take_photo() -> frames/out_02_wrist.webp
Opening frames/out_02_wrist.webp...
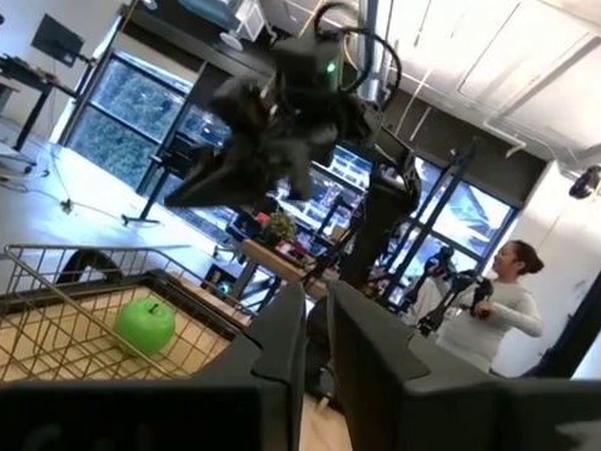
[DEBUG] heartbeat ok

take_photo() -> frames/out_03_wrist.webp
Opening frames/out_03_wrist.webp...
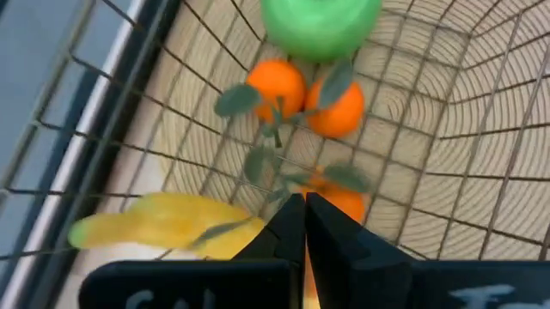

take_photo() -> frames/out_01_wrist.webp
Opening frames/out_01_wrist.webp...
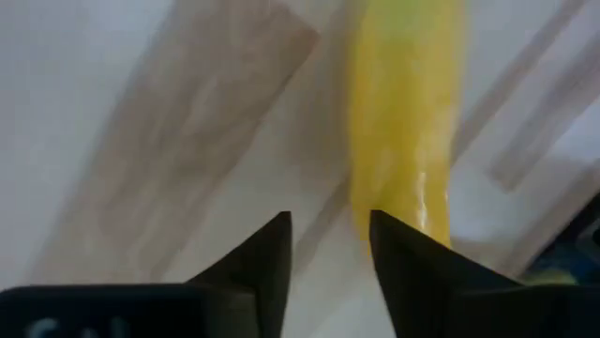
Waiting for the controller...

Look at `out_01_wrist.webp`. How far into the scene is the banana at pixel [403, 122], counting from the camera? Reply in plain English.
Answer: Relative to the camera, the banana at pixel [403, 122] sits at a depth of 0.4 ft.
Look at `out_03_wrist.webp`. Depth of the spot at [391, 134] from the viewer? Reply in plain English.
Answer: The spot at [391, 134] appears at a camera distance of 0.7 ft.
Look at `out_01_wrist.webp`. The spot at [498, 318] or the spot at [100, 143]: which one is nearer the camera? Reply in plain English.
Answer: Comparing the spot at [498, 318] with the spot at [100, 143], the nearer to the camera is the spot at [498, 318].
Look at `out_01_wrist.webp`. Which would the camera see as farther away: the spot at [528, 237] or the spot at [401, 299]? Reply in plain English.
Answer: In terms of distance to the camera, between the spot at [528, 237] and the spot at [401, 299] the larger belongs to the spot at [528, 237].
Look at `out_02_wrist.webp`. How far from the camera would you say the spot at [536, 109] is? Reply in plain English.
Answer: Seen from the camera, the spot at [536, 109] lies at a depth of 13.1 ft.
